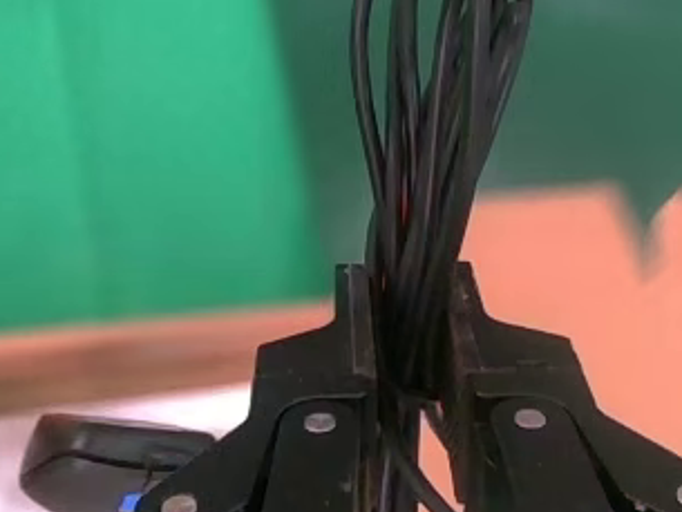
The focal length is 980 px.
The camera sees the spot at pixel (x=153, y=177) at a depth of 45.0 centimetres.
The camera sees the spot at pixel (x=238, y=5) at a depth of 51.8 centimetres.
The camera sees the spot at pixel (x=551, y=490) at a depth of 10.1 centimetres.
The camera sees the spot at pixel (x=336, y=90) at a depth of 53.0 centimetres.
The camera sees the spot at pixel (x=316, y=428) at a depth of 11.3 centimetres.
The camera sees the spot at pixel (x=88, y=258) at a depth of 41.9 centimetres.
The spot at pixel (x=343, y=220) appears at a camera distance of 49.7 centimetres.
